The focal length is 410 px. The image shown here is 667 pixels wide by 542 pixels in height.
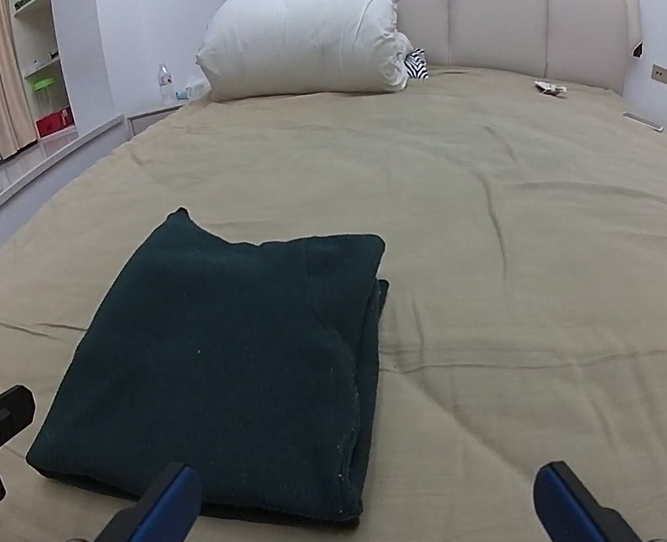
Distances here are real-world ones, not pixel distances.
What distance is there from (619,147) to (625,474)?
0.921 m

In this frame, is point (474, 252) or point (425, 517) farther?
point (474, 252)

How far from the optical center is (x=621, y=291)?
1.099 feet

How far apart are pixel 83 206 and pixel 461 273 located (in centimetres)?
64.1

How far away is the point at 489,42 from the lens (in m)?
1.679

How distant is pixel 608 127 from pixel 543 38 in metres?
1.035

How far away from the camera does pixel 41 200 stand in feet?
4.747

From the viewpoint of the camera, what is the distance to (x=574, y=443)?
208mm

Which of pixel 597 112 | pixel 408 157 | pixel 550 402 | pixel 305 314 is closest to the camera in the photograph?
pixel 550 402

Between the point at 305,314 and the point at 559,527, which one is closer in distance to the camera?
the point at 559,527

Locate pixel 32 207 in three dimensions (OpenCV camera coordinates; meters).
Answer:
(-1.288, -0.342, 1.386)

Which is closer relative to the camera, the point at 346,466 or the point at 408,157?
the point at 346,466

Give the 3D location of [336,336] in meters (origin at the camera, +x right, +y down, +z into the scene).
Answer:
(0.002, 0.045, 0.282)

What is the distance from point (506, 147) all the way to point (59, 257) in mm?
771

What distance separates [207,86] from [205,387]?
6.940 ft

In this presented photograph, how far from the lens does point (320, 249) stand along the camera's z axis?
0.374 m

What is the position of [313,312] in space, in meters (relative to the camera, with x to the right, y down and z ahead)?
(-0.015, 0.031, 0.303)

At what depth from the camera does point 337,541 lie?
0.586 feet

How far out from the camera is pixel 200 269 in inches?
13.84

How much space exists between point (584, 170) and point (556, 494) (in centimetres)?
71.7

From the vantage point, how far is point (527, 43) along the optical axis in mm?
1648

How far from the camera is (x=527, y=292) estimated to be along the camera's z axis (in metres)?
0.340

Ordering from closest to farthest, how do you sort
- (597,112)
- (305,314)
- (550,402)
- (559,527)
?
(559,527)
(550,402)
(305,314)
(597,112)
